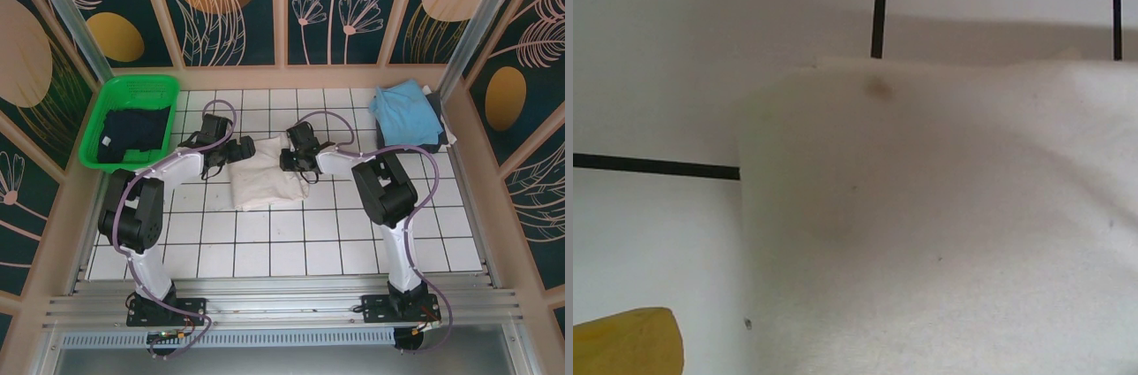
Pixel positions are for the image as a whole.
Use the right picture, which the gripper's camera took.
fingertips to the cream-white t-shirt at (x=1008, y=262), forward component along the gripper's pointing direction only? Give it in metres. 0.062 metres.
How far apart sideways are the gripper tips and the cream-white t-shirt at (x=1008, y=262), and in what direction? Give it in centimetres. Right: 2.4 centimetres.
